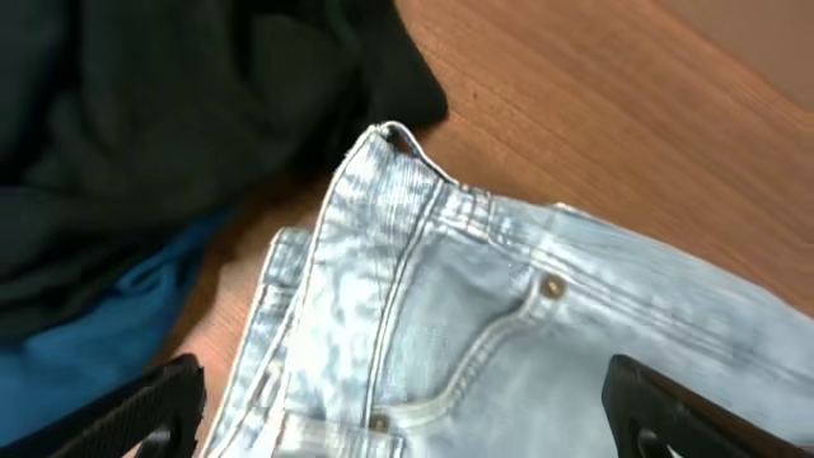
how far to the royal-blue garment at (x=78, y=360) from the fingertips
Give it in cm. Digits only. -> 16.2
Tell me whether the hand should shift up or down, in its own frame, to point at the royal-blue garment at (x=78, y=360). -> down
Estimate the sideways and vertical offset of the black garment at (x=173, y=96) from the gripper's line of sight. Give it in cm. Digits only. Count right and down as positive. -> -9.6, -4.8
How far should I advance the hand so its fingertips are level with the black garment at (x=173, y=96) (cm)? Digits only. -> 10.4
